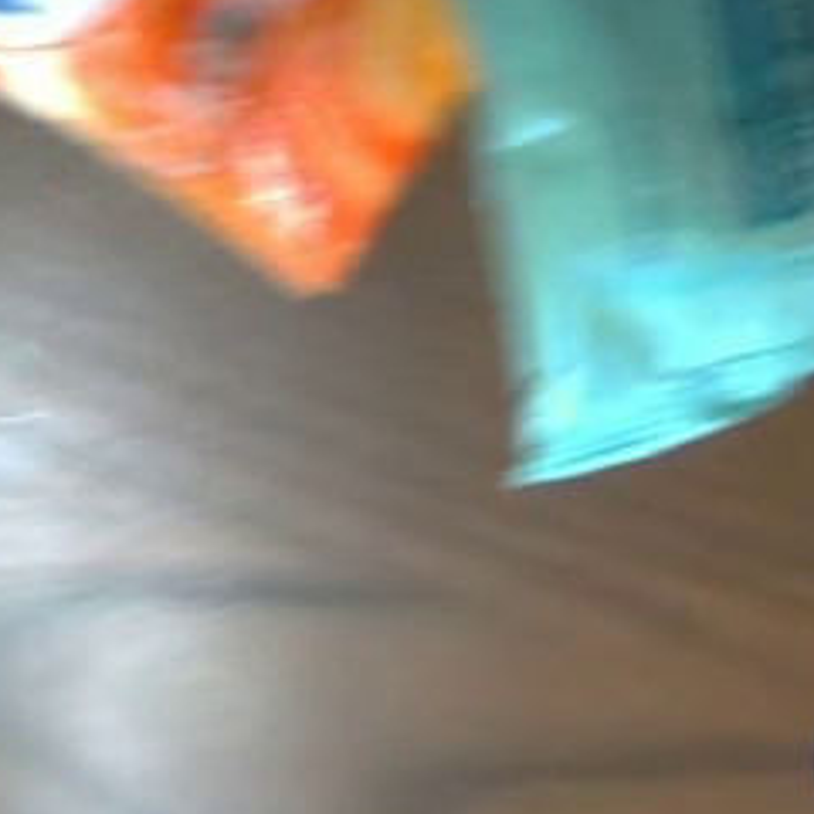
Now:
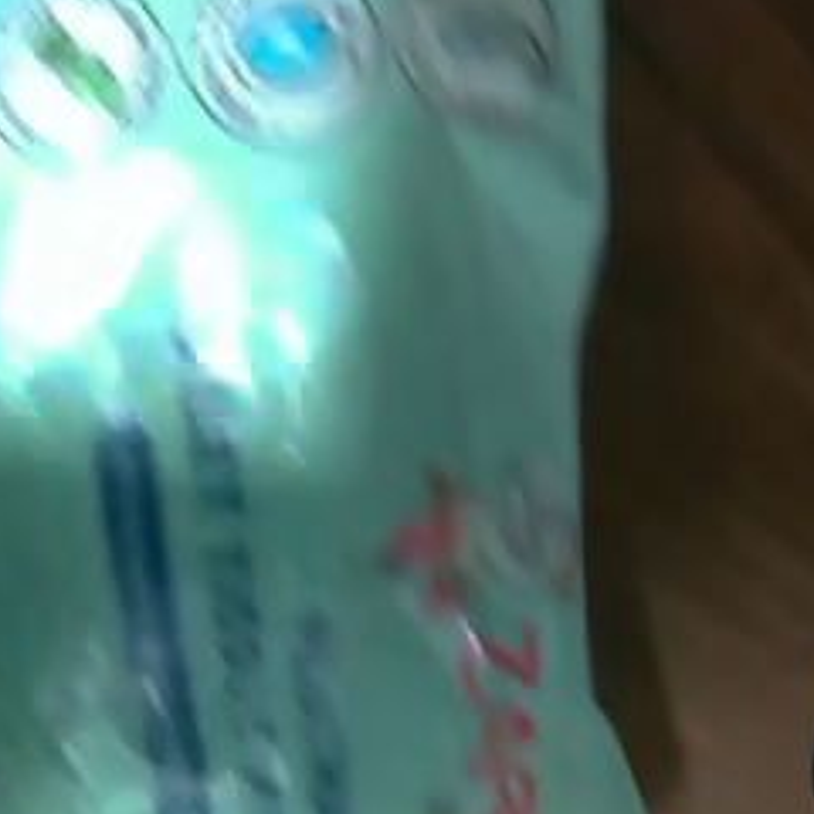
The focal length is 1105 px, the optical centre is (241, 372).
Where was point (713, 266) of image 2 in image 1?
out of view
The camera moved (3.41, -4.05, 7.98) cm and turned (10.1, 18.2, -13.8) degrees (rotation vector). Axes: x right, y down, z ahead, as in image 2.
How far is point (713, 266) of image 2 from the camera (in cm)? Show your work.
Match in image 1: out of view, so can't triangulate
Depth ≈ 11.9 cm
